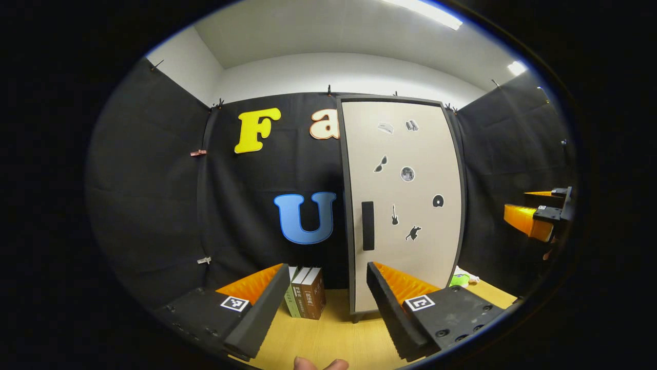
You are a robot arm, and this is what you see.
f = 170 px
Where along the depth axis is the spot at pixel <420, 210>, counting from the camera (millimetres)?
The depth is 403 mm.
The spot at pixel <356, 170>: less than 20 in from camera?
Yes.
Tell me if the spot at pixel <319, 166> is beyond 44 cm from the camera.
Yes.
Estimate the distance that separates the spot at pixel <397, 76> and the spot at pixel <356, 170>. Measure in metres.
roughly 1.278 m
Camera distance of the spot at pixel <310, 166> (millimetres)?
The camera is 911 mm from the spot at pixel <310, 166>.
